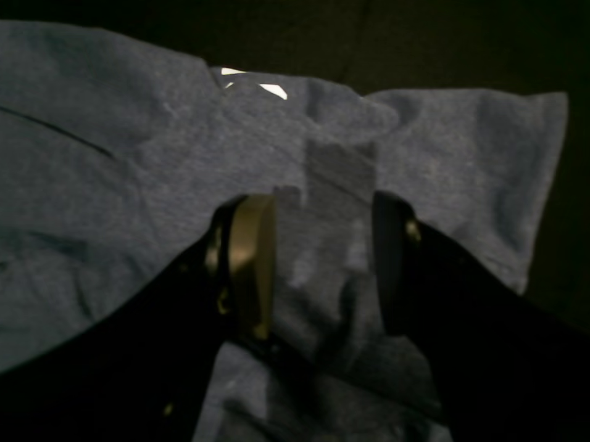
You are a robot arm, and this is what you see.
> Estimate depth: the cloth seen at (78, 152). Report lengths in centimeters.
16.1 centimeters
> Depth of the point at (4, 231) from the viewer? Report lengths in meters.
0.163 meters
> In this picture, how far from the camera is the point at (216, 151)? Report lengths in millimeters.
159 millimeters
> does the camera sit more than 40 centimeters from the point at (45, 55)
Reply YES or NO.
NO
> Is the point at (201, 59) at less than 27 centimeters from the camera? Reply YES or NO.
YES
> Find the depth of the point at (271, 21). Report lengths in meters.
0.177 meters
